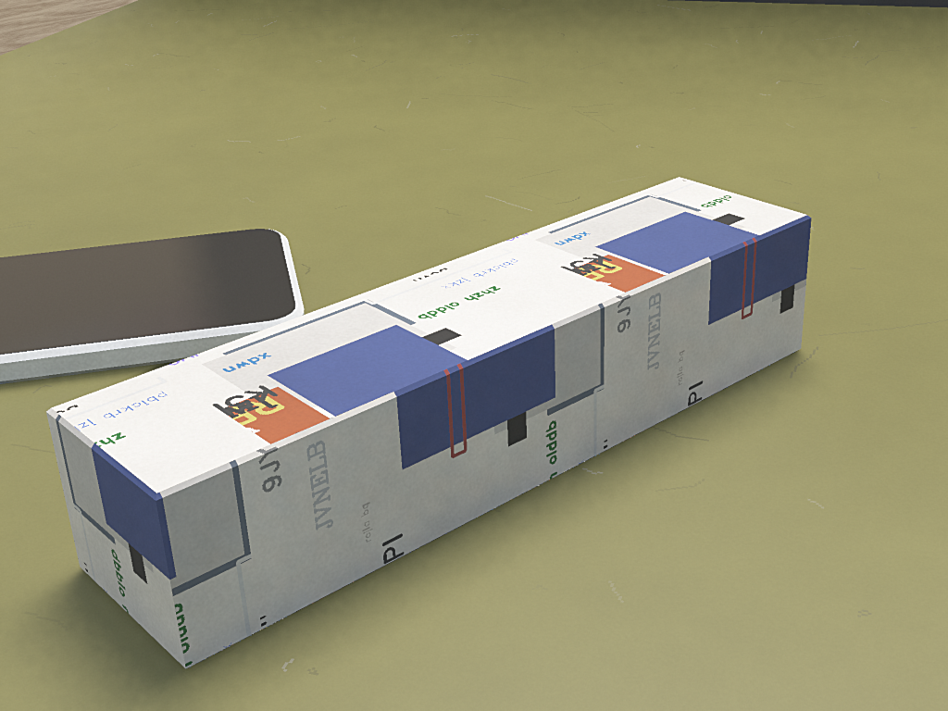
does the surface at (713,212) sit closer to the lens than the box at (417,406) does
(A) Yes
(B) No
Answer:
(B)
What distance separates the surface at (841,654) from the camera?
(A) 82.1 inches
(B) 18.9 inches
(C) 39.4 inches
(D) 9.1 inches
Answer:
(D)
What's nearer the camera in this picture, the surface at (70,543) or the surface at (934,8)?
(A) the surface at (934,8)
(B) the surface at (70,543)
Answer:
(B)
Depth ordering question: the surface at (575,274) in front of the surface at (492,243) relative to the camera?
(A) No
(B) Yes
Answer:
(B)
What distance separates the surface at (514,187) from the camera?
(A) 17.9 inches
(B) 36.5 inches
(C) 8.8 inches
(D) 74.4 inches
Answer:
(A)
